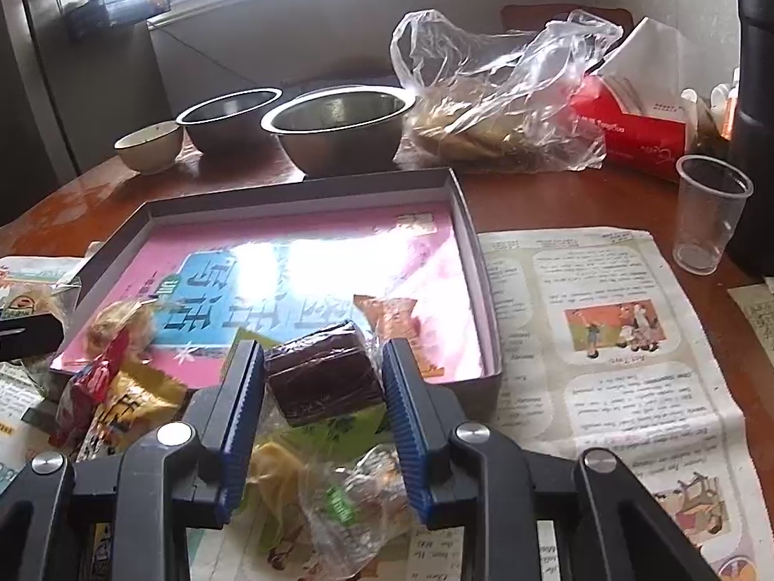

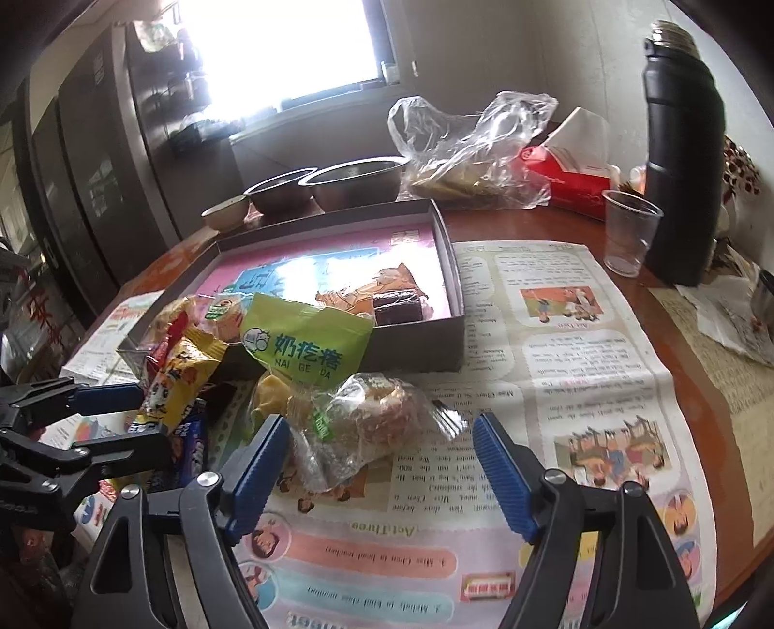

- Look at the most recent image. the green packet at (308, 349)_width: 4.3 cm
